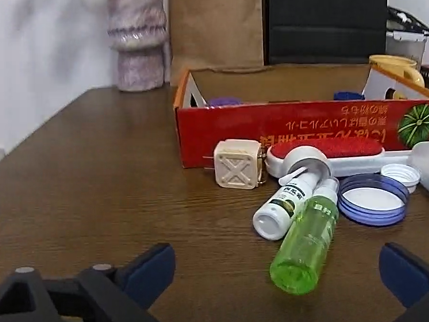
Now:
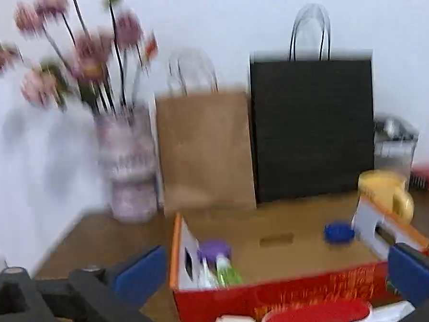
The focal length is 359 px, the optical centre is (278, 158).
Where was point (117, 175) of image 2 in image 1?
[125, 43]
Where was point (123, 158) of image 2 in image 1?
[133, 28]
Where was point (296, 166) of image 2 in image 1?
[307, 41]
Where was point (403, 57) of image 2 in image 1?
out of view
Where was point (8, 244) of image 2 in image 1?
[8, 133]
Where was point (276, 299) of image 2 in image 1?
[284, 129]
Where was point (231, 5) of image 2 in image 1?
out of view
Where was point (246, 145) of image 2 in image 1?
[257, 19]
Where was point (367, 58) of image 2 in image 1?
out of view
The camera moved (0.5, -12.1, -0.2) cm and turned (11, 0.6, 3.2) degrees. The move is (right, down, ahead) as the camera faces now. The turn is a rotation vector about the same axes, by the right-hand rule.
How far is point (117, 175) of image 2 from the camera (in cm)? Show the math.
Match in image 1: (125, 43)
Lens distortion: too large to triangulate
Estimated depth ≈ 67.7 cm
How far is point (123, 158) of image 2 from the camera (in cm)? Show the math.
Match in image 1: (133, 28)
Lens distortion: too large to triangulate
Estimated depth ≈ 67.3 cm
